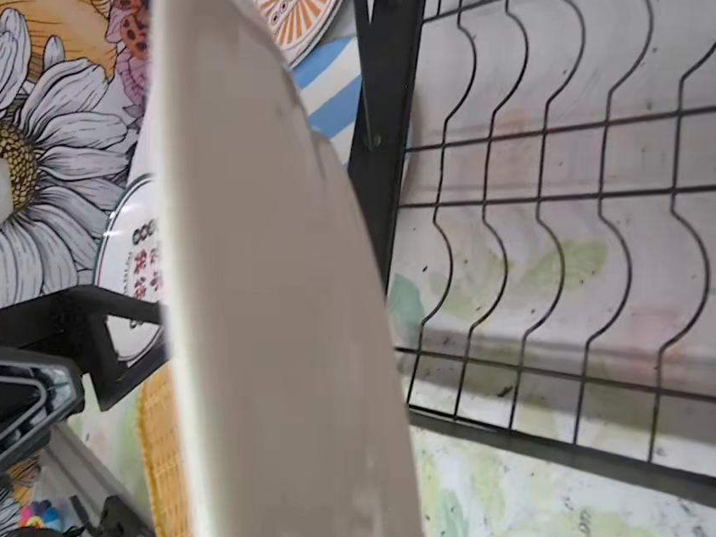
camera to point <604, 58> distance pls
Tell me briefly. Answer: The depth is 31.7 cm.
How far from the camera would you say point <606, 251> is? Tell me briefly. Answer: Depth: 30.4 cm.
Which is the closer of the two, point <584, 171> or point <682, 403>? Tell me briefly. Answer: I'd say point <682, 403>.
